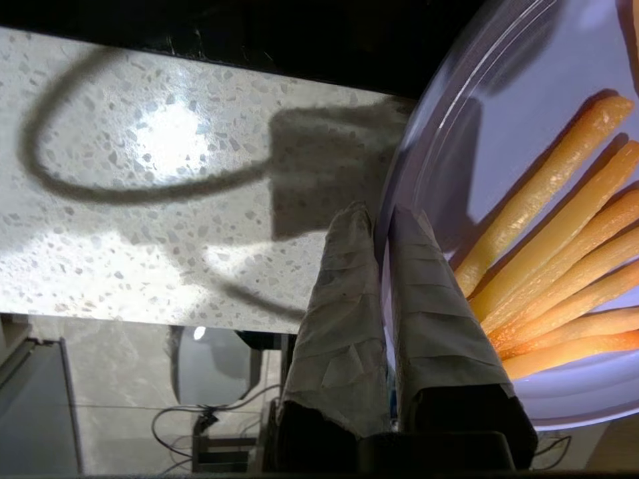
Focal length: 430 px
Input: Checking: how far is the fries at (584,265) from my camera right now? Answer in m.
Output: 0.16
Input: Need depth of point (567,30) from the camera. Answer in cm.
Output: 13
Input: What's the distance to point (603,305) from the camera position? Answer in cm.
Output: 18
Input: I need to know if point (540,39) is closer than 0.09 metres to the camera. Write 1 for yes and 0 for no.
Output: 0
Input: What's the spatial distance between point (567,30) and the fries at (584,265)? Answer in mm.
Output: 86
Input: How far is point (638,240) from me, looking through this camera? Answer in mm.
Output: 161
